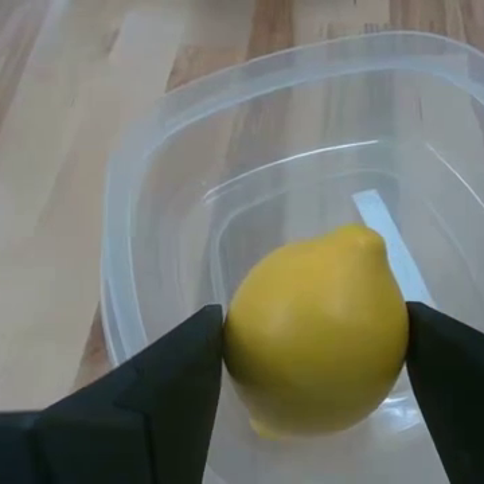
**I need the distance from the fingertips to the little round yellow toy lemon. Answer in centimetres.**
2.0

